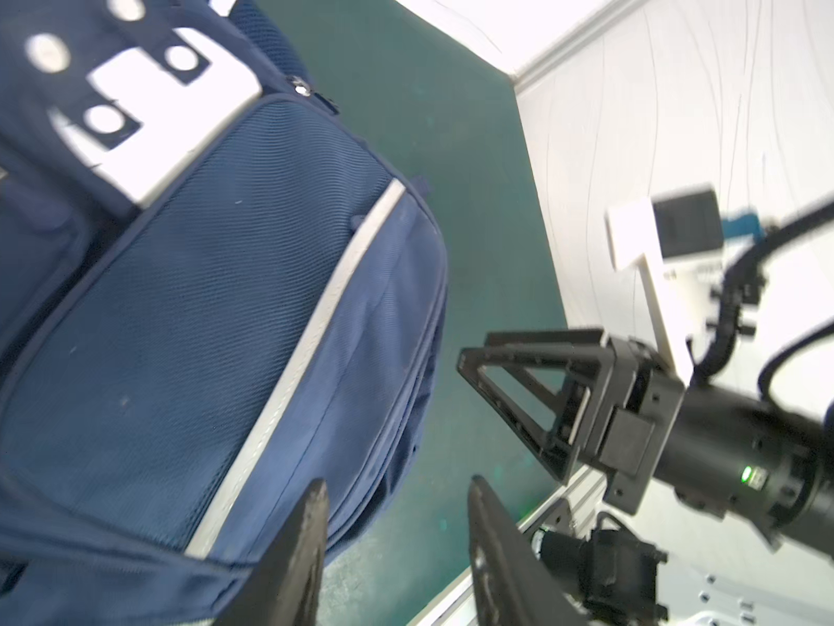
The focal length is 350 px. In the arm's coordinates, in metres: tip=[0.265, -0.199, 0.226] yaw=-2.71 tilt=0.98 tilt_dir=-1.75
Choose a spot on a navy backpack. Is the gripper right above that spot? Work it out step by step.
Navy backpack: pixel (174, 266)
Spot straight below the gripper: (251, 460)
Error right in the picture ≈ -0.048 m
Error up in the picture ≈ 0.088 m
Picture right, in the arm's axes = (cos(yaw), sin(yaw)) = (cos(-2.71), sin(-2.71)) = (-0.908, -0.418)
Picture up, in the arm's axes = (-sin(yaw), cos(yaw)) = (0.418, -0.908)
Move = error right × picture right + error up × picture up = -0.048 × (-0.908, -0.418) + 0.088 × (0.418, -0.908) = (0.080, -0.060) m
Goal = tip + move = (0.265, -0.199) + (0.080, -0.060) = (0.345, -0.259) m
Distance to move = √(0.080² + (-0.060)²) = 0.100 m
Lined up (within 0.02 m)? 0.100 ≥ 0.02, so no
